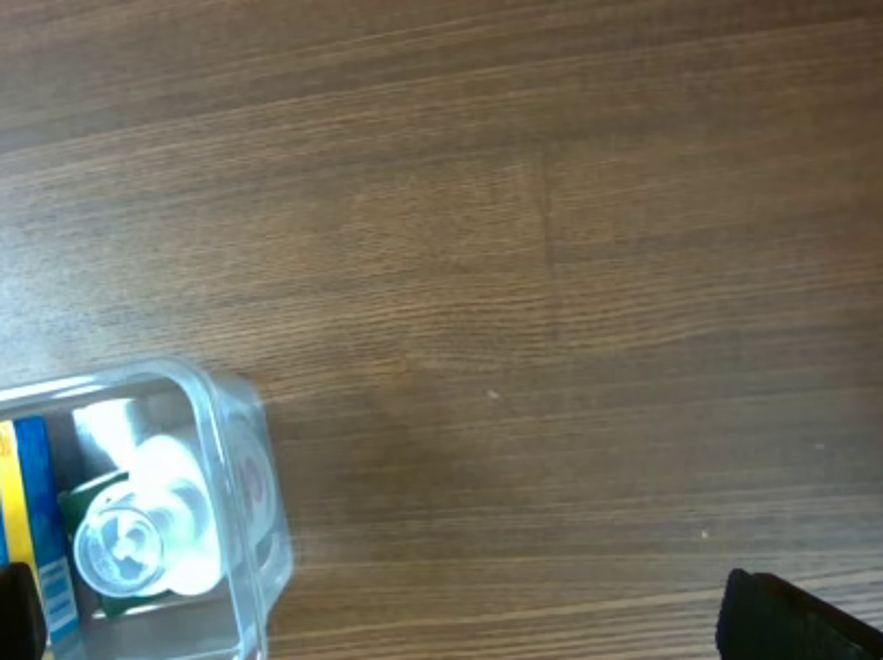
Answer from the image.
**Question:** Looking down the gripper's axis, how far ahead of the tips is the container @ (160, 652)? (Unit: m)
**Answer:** Approximately 0.193 m

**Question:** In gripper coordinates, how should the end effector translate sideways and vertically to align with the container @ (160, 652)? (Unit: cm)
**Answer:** Left 12.5 cm, down 22.8 cm

